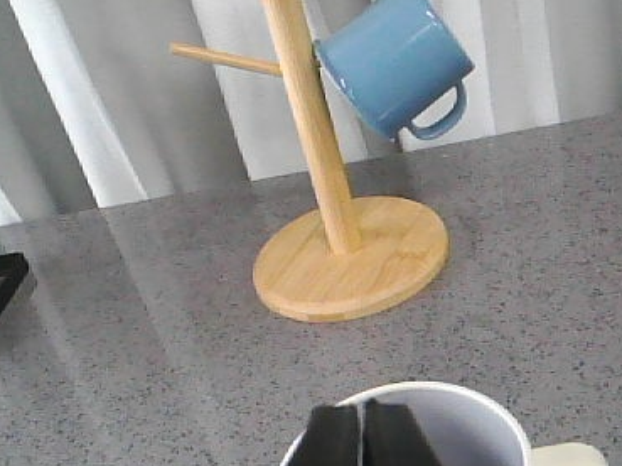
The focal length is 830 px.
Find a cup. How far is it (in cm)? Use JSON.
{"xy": [393, 59], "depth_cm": 45.5}
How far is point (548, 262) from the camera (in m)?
0.51
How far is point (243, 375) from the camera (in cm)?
48.0
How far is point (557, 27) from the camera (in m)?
0.62
